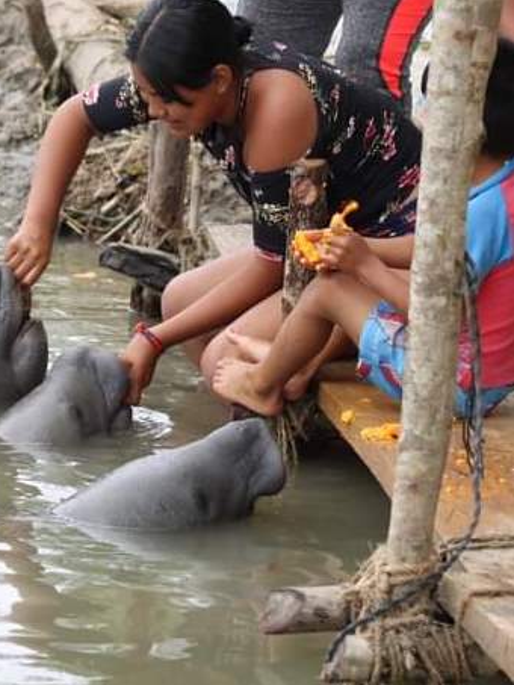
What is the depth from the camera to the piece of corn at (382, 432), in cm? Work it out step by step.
Edge pixels: (360, 432), (400, 432)
Physical span across the view ≈ 9.5 cm
Span in the image = 400 - 360 = 40 px
Focal length ≈ 3380 px
Depth = focal length × physical span / span in the image = 3380 × 9.5 / 40 = 802.8 cm
